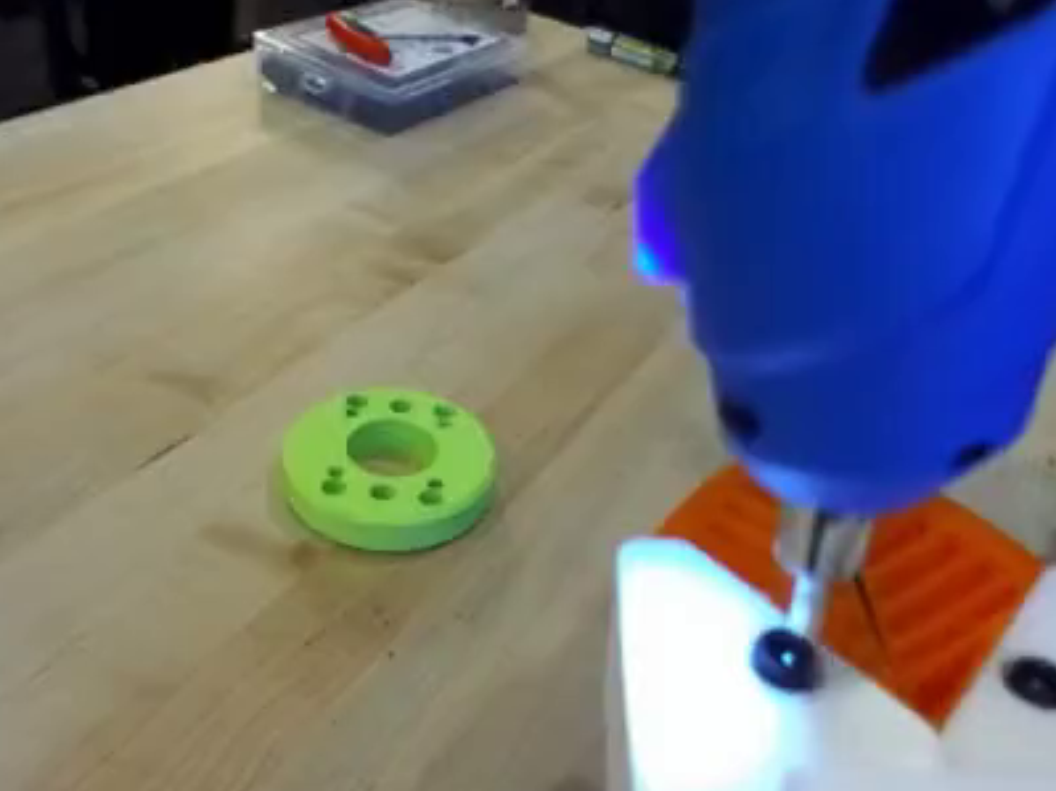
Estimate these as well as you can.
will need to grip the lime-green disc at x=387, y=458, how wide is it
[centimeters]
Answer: 8.4
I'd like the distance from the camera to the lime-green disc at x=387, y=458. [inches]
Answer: 16.4
